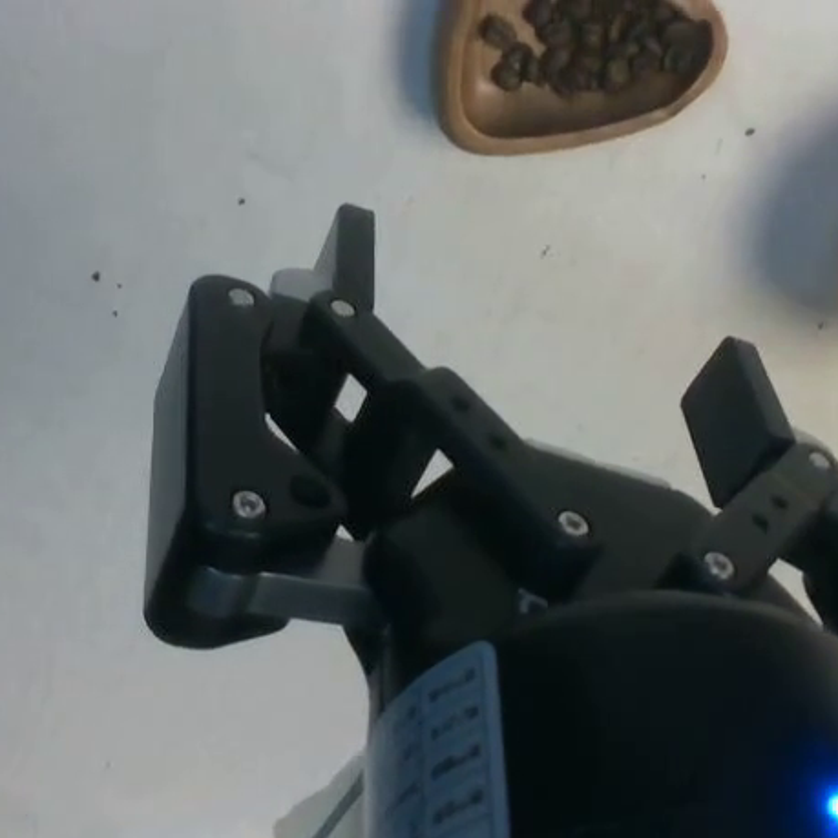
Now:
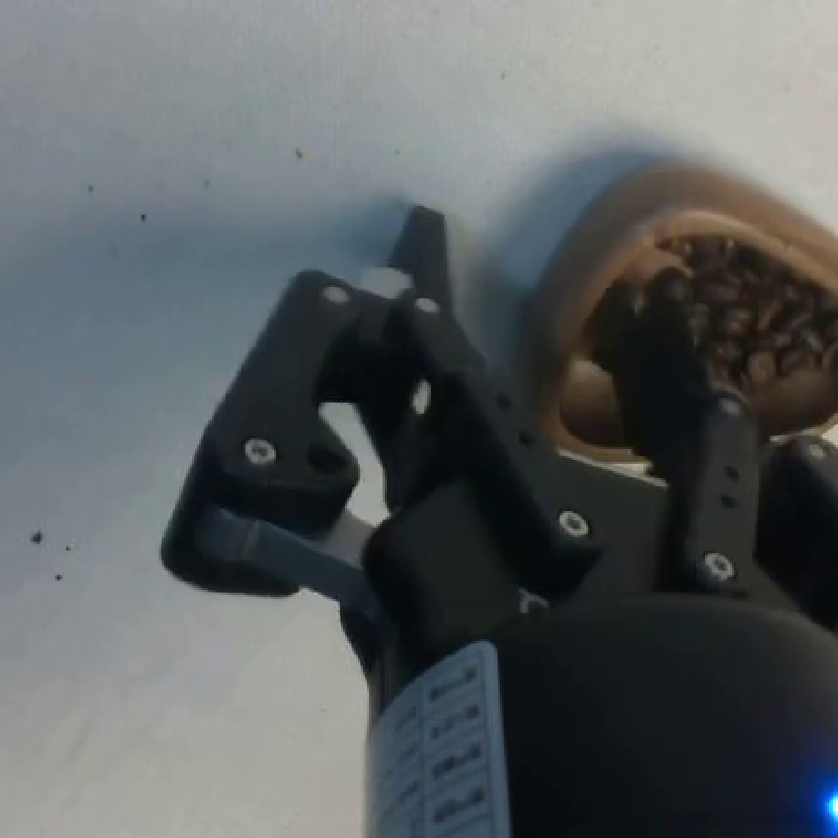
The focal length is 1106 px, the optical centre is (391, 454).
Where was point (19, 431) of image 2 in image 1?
[75, 184]
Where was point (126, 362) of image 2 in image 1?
[147, 116]
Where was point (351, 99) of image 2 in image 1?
out of view
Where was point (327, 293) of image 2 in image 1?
moved
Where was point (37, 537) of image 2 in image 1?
[96, 280]
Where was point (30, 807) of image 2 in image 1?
[112, 545]
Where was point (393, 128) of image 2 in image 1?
out of view
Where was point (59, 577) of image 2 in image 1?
[116, 317]
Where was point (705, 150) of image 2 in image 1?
out of view
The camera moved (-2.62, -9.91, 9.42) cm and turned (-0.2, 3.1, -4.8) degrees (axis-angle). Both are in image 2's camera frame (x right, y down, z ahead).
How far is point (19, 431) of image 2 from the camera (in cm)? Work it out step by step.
In image 1: (75, 184)
Lens distortion: small
With the camera's turn undone = (75, 184) rotated by (0.2, -3.1, 4.8) degrees = (33, 147)
Disparity in y = 147 − 431 = -284 px
Pixels from centre = 147 − 454 = -307 px
Depth = (focal length × move down − pixels from centre × move ahead) / disparity = (1106 × (-9.91) − (-307) × 9.42) / (-284) = (-10960.46 − (-2891.94)) / (-284) = -8068.52 / (-284) = 28.4 cm
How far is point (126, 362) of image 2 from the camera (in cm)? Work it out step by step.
In image 1: (147, 116)
Lens distortion: small
With the camera's turn undone = (147, 116) rotated by (0.2, -3.1, 4.8) degrees = (113, 85)
Disparity in y = 85 − 362 = -277 px
Pixels from centre = 85 − 454 = -369 px
Depth = (focal length × move down − pixels from centre × move ahead) / disparity = (1106 × (-9.91) − (-369) × 9.42) / (-277) = (-10960.46 − (-3475.98)) / (-277) = -7484.48 / (-277) = 27.0 cm
